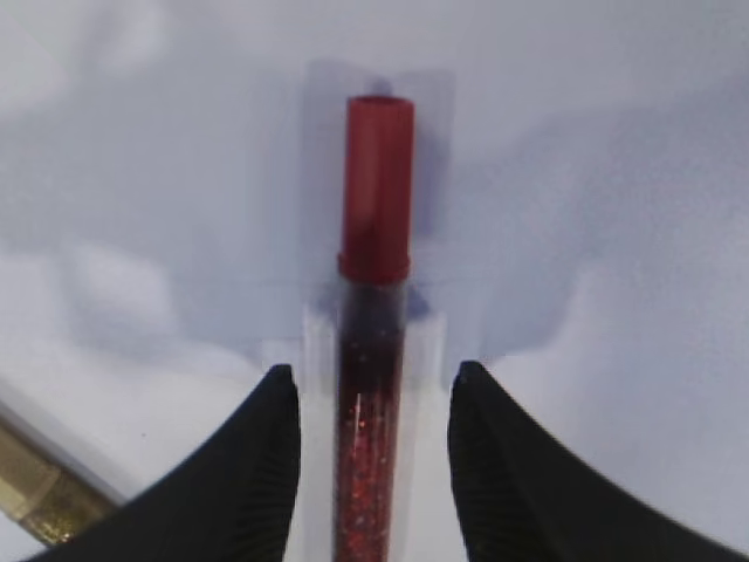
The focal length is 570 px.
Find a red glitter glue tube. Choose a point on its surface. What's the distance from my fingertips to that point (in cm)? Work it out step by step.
Where the fingertips would meet: at (371, 378), depth ≈ 12.1 cm
Red glitter glue tube: at (372, 260), depth ≈ 10.5 cm
Forward = object depth − fingertip depth = 10.5 − 12.1 = -1.6 cm
Right of the fingertips ≈ 0.0 cm
Down from the fingertips ≈ -2.5 cm
Distance = √(forward² + right² + down²) = √((-1.6)² + 0.0² + (-2.5)²) = 3.0 cm
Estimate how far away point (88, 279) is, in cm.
12.3
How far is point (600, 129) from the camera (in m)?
0.11
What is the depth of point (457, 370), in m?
0.13
